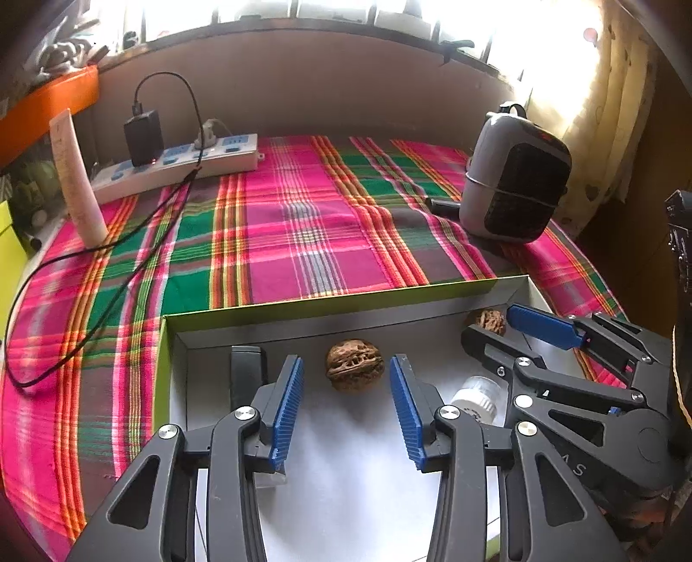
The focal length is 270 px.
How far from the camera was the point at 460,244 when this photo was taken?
238 mm

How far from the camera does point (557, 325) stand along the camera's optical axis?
0.409 feet

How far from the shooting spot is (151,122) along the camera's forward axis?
0.207 m

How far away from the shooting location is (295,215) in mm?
228

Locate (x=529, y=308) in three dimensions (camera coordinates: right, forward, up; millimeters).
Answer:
(121, 146, -10)

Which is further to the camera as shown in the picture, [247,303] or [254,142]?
[254,142]

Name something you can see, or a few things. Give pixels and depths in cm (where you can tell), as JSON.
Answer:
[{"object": "pale tube", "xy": [76, 177]}, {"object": "white power strip", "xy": [182, 162], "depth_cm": 24.3}, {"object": "small white-capped bottle", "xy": [476, 396], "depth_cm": 11.7}, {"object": "shallow open box", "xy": [303, 305], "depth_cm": 13.2}]

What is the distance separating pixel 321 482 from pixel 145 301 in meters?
0.164

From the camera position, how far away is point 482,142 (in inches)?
7.35

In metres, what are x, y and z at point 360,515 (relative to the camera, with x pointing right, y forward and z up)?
(0.007, 0.096, -0.107)

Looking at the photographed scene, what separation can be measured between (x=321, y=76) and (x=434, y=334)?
0.456 meters

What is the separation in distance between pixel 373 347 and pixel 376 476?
0.068m

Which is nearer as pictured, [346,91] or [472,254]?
[472,254]

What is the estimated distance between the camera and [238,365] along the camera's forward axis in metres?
0.112

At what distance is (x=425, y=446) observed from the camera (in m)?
0.068

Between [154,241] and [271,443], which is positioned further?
[154,241]

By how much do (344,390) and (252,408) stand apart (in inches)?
2.30

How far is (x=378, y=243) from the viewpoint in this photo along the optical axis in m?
0.220
